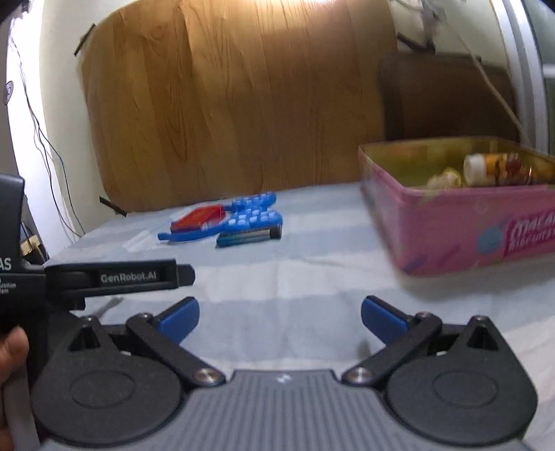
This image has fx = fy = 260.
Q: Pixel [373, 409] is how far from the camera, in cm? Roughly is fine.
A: The depth is 4cm.
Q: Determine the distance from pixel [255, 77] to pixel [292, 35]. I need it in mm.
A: Straight line: 111mm.
